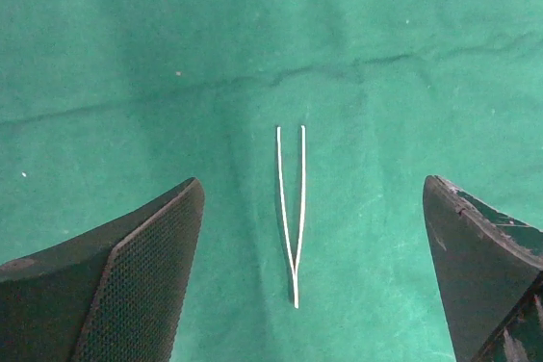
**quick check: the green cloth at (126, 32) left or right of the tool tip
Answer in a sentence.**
For alignment with the green cloth at (126, 32), the direction of travel is left.

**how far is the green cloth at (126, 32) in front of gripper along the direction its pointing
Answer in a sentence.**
The green cloth at (126, 32) lies ahead of the gripper tips, along the gripper axis, by 13.6 cm.

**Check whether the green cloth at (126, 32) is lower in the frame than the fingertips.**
No.

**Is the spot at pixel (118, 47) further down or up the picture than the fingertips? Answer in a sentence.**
In the picture, the spot at pixel (118, 47) appears further up.

